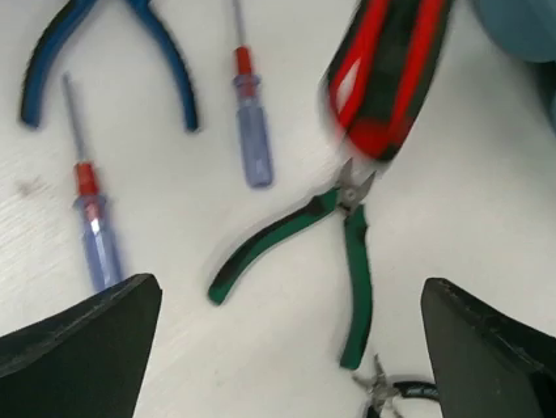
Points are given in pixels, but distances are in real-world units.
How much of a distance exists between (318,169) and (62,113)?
0.182 meters

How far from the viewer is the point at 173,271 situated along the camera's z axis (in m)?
0.351

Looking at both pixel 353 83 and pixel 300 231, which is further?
pixel 300 231

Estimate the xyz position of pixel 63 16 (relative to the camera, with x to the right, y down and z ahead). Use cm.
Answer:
(-13.9, -12.4, 34.3)

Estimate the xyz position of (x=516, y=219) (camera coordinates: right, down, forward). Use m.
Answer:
(0.208, 0.009, 0.435)

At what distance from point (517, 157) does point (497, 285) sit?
0.381 ft

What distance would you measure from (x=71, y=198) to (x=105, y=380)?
0.251 m

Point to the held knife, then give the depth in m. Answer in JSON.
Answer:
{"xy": [400, 25], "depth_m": 0.197}

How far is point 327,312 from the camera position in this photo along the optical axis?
37.6 cm

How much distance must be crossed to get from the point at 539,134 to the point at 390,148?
0.318m

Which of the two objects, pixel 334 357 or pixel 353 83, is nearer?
pixel 353 83

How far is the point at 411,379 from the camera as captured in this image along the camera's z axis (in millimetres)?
386

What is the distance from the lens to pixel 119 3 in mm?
370

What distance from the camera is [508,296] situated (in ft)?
1.379

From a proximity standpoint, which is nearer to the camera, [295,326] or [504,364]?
[504,364]

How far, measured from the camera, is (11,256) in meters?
0.326

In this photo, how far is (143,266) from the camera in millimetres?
346

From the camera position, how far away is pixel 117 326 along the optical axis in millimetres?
121
